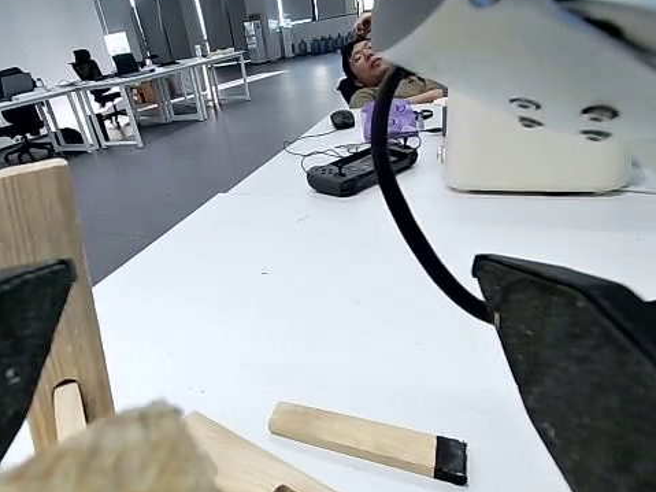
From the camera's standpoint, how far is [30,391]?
76mm

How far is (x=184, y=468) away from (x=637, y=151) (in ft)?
0.383

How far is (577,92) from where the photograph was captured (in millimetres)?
77

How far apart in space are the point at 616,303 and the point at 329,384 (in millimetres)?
318

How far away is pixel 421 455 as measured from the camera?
27.6cm

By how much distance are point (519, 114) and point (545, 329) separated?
0.045 m

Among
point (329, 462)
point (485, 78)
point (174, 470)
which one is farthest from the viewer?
point (329, 462)

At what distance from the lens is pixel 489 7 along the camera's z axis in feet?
0.207

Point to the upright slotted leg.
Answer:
(37, 222)

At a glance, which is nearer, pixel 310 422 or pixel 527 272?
pixel 527 272

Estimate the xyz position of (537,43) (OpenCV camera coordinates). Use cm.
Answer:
(3.2, -3.1, 6.8)

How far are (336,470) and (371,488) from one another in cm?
2.7

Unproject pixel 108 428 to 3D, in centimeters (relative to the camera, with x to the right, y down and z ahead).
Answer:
(-3.4, 2.8, 6.1)

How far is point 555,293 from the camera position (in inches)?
2.78

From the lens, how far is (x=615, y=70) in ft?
0.230

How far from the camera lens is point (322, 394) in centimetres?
34.9

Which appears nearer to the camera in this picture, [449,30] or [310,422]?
[449,30]

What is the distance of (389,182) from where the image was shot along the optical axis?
5.99 inches
